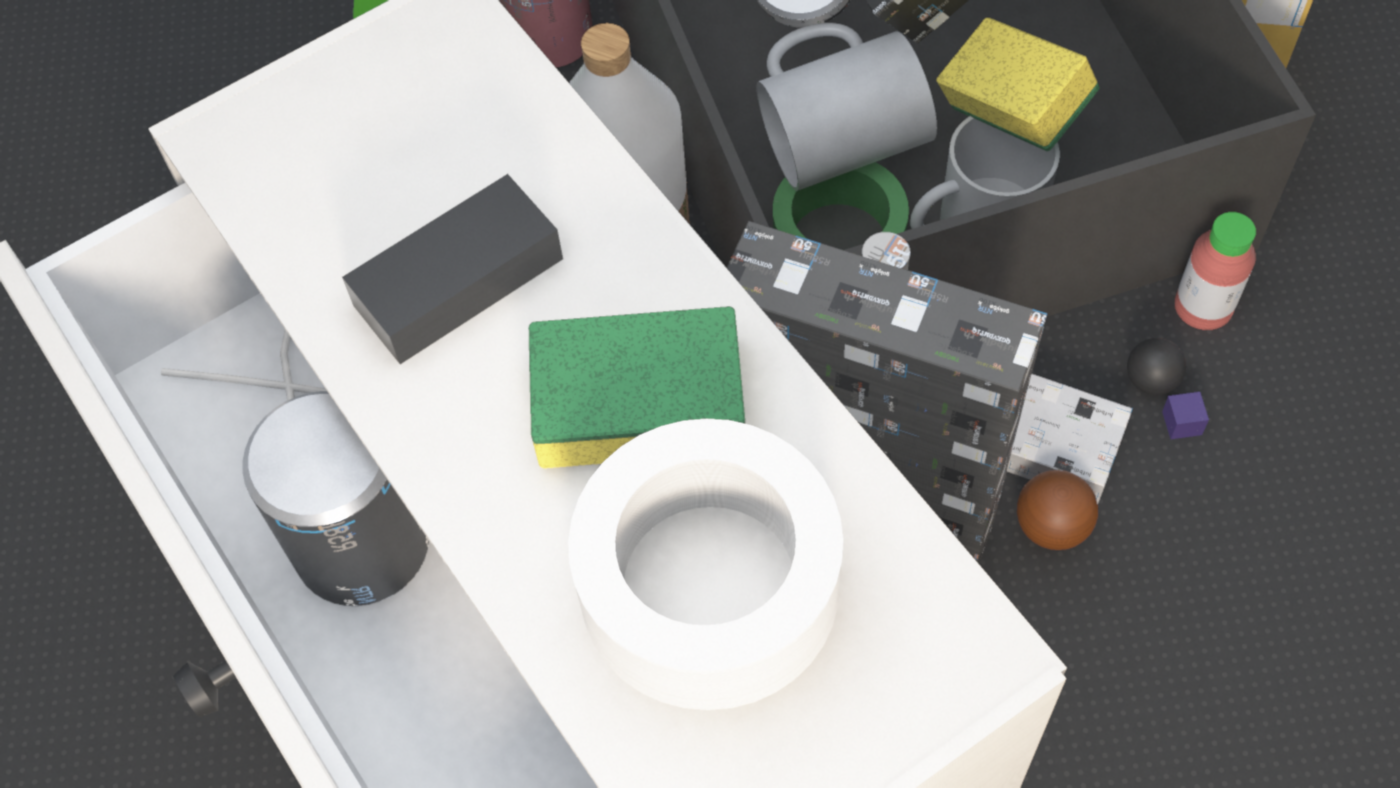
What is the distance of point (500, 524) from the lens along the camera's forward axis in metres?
0.791

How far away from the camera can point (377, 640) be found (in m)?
0.920

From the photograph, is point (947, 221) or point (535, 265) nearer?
point (535, 265)

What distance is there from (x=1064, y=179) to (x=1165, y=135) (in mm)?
96

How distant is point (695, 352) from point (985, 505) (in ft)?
1.279

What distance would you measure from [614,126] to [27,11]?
700 millimetres

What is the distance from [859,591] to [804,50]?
31.95 inches

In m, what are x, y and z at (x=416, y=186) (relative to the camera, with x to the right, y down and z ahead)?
(-0.143, -0.105, 0.884)

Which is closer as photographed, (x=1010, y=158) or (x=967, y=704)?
(x=967, y=704)

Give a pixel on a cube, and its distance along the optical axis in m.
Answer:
(1185,415), 1.281 m

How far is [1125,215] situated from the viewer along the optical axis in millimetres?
1259

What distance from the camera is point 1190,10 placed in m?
1.344

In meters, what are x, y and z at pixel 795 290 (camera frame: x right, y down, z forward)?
(0.056, -0.061, 1.029)

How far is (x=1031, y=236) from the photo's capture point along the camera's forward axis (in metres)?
1.240

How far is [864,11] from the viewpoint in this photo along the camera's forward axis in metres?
1.505

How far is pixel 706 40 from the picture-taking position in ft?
4.908

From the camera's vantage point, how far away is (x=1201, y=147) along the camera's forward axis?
1.217m

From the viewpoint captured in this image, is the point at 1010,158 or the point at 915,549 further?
the point at 1010,158
